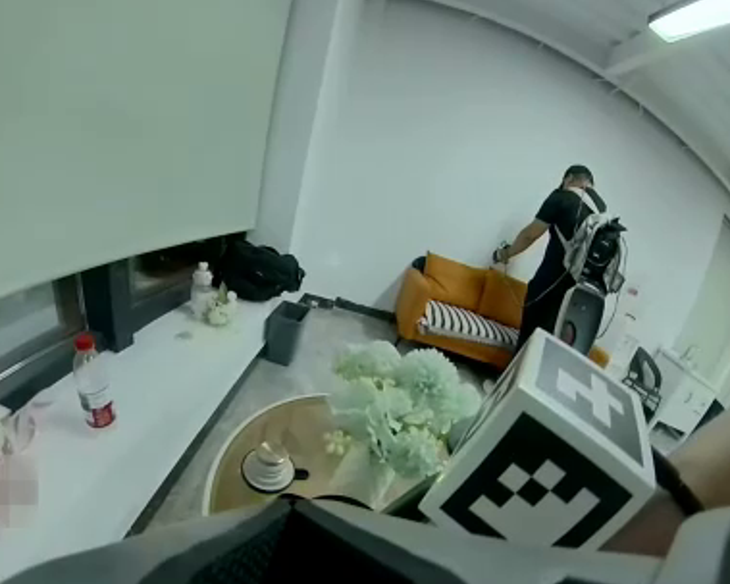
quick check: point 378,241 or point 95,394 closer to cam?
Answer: point 95,394
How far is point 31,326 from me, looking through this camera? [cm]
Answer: 48.6
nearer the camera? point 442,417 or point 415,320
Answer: point 442,417
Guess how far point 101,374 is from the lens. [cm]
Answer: 37.3
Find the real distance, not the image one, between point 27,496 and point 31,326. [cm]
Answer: 55.5
